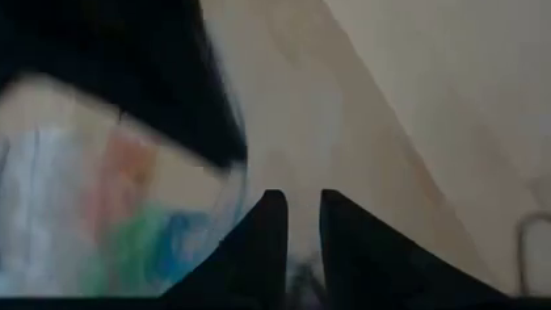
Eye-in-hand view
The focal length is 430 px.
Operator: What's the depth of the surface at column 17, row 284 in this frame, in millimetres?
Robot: The distance from the camera to the surface at column 17, row 284 is 361 mm.
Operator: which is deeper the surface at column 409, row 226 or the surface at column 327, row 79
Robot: Looking at the surface at column 409, row 226 and the surface at column 327, row 79, the one further back is the surface at column 327, row 79.
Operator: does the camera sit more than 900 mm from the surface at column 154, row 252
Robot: no
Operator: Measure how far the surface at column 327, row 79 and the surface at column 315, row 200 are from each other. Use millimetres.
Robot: The surface at column 315, row 200 lies at a distance from the surface at column 327, row 79 of about 92 mm.
